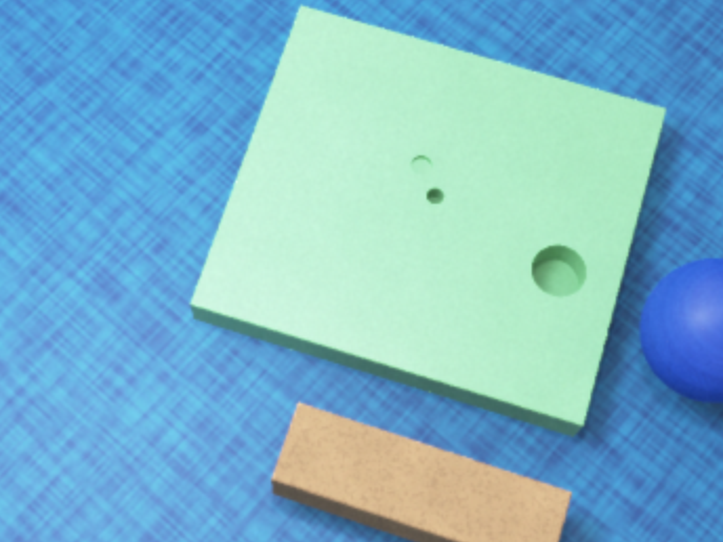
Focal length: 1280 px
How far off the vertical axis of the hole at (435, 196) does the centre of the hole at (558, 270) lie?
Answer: 6.9cm.
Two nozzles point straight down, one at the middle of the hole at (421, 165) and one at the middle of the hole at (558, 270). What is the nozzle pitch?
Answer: 8.4cm.
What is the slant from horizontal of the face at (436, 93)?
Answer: 0 degrees.
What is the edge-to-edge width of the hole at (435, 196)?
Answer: 0.9cm.
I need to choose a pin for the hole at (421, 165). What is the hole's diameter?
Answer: 1.0cm.
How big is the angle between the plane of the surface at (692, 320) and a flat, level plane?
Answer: 35 degrees.
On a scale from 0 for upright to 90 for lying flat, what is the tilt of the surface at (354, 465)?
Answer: 90 degrees.
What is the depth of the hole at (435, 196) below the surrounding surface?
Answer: 1.0cm.
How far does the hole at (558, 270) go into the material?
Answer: 1.8cm.
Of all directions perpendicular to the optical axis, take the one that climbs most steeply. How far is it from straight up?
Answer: 69 degrees.
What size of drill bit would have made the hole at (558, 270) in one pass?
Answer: 2.6cm.
